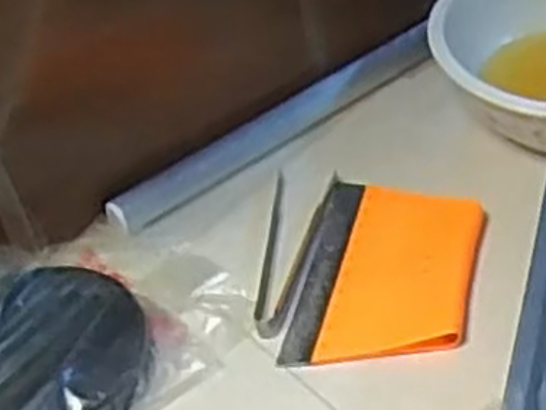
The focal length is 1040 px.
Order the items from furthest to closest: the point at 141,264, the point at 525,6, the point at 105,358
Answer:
the point at 525,6 > the point at 141,264 > the point at 105,358

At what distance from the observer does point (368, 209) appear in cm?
85.5

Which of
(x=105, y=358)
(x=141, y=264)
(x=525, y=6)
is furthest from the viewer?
(x=525, y=6)

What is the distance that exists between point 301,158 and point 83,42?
206 millimetres

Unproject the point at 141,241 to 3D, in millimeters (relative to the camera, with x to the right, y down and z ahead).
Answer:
(-106, 30, 869)

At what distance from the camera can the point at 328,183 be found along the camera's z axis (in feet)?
2.933

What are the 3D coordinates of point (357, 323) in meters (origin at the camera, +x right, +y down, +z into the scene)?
(0.062, 0.087, 0.764)

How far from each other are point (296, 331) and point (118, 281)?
14.6 centimetres

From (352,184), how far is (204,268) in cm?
14.7

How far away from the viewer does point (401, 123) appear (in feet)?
3.072

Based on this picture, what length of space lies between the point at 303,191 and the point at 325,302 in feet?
0.429

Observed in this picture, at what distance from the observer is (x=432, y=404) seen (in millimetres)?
693

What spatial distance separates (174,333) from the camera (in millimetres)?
781

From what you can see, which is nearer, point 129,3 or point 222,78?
point 129,3

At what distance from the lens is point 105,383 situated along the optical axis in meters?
0.737

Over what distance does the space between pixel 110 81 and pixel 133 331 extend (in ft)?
0.766

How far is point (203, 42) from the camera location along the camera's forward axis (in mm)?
964

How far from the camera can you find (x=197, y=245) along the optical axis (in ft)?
2.809

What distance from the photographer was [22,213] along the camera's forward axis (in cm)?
86.0

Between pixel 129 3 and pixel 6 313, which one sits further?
pixel 129 3

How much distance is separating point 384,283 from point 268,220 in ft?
0.407

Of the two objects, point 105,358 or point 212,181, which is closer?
point 105,358

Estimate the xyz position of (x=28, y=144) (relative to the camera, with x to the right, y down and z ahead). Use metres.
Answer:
(-0.190, -0.048, 0.847)
